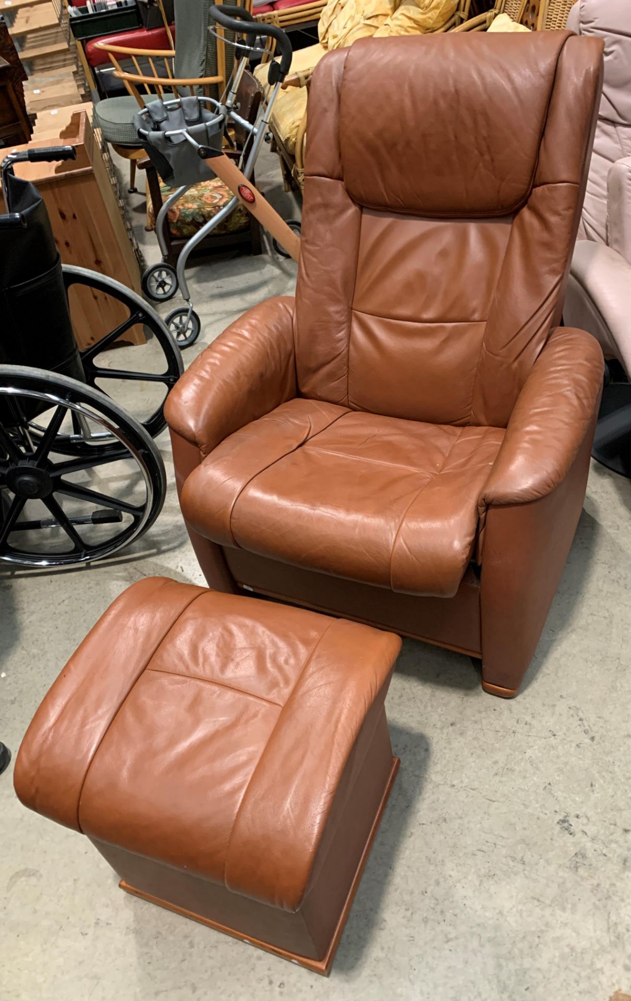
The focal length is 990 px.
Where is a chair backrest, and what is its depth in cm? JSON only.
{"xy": [440, 217], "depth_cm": 200.2}
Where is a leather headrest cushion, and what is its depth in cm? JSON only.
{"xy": [445, 121], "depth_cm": 187.0}
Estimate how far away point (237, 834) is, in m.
1.382
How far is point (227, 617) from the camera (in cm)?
162.9
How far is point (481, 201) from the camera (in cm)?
191.7
